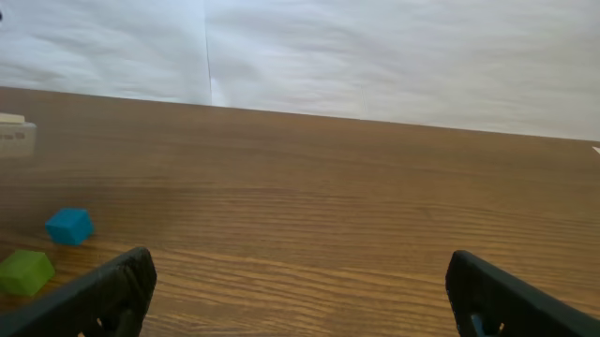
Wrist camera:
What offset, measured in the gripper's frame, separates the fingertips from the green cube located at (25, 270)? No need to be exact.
23 centimeters to the left, 12 centimeters down, 11 centimeters forward
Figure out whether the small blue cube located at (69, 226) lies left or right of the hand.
Left
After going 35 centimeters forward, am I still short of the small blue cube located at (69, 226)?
No
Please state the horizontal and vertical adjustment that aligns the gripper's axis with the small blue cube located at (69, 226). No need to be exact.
23 centimeters to the left, 12 centimeters down
